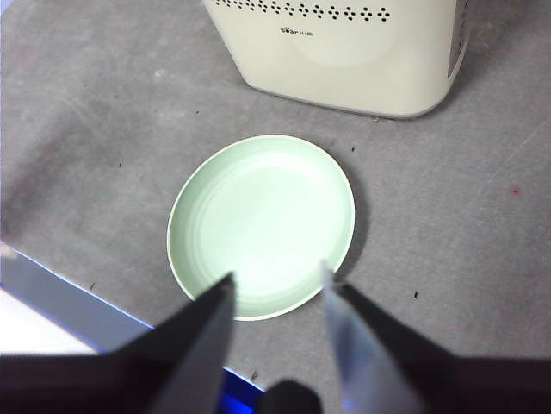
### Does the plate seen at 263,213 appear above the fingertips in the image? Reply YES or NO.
YES.

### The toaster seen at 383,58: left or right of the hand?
Right.

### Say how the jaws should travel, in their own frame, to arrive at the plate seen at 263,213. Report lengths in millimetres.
Left 20 millimetres / down 83 millimetres / forward 263 millimetres.

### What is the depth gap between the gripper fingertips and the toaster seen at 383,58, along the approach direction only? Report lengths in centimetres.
23.6 centimetres.

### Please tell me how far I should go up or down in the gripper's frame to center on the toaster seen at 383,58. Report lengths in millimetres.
Up 69 millimetres.

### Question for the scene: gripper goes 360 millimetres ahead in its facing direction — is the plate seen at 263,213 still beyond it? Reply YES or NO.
NO.

